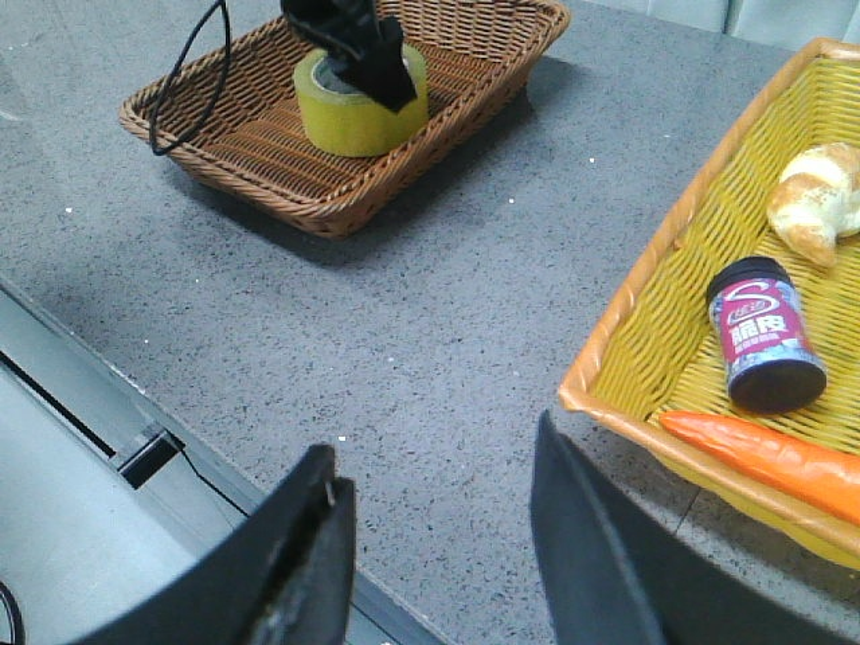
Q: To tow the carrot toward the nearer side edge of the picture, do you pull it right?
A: yes
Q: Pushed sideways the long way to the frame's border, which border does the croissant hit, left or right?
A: left
